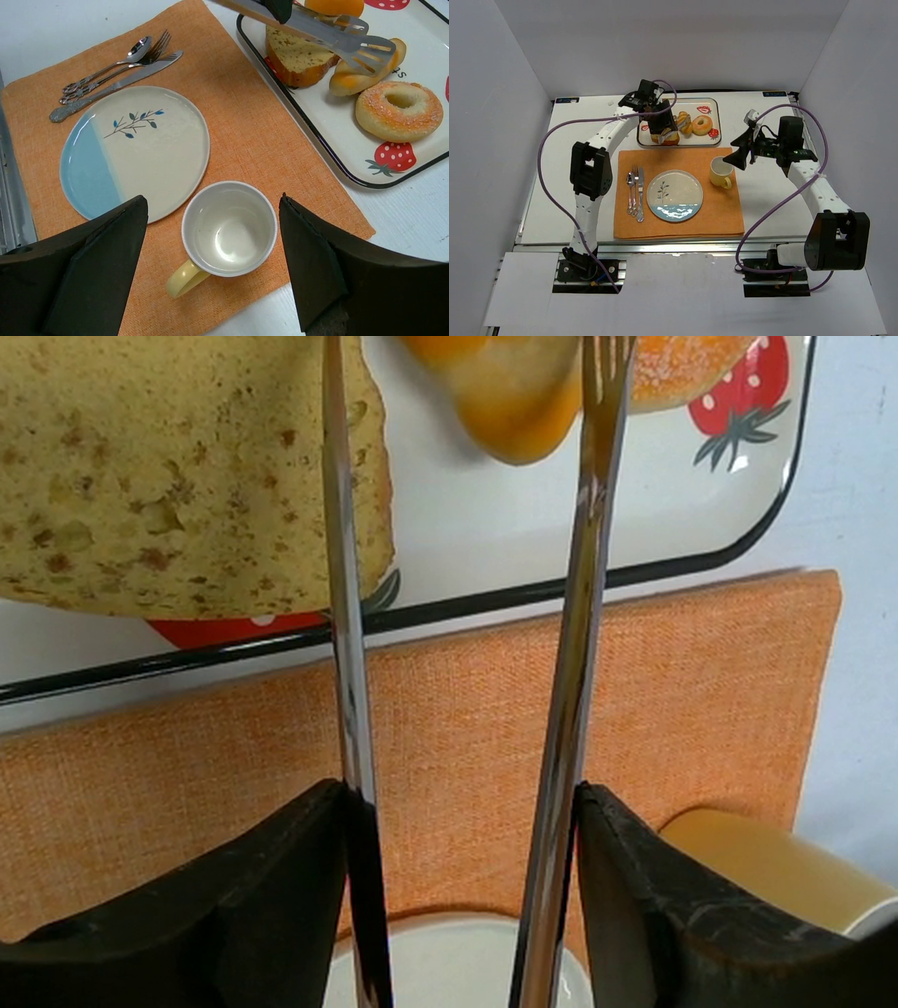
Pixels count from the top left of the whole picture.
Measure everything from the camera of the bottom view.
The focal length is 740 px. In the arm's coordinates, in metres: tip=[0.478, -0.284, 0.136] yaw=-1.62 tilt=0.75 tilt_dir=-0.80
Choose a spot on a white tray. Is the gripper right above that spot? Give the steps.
White tray: pixel (467, 539)
Going straight down, the gripper lands at: (295, 666)
Error right in the picture ≈ 0.063 m
Error up in the picture ≈ 0.035 m
Picture right, in the arm's axes = (cos(yaw), sin(yaw)) = (cos(-1.62), sin(-1.62)) = (-0.049, -0.999)
Picture up, in the arm's axes = (-sin(yaw), cos(yaw)) = (0.999, -0.049)
Move = error right × picture right + error up × picture up = 0.063 × (-0.049, -0.999) + 0.035 × (0.999, -0.049) = (0.032, -0.065) m
Target = tip + move = (0.478, -0.284) + (0.032, -0.065) = (0.510, -0.349) m
Length of the move = √(0.032² + (-0.065)²) = 0.072 m
Lined up (within 0.02 m)? 0.072 ≥ 0.02, so no
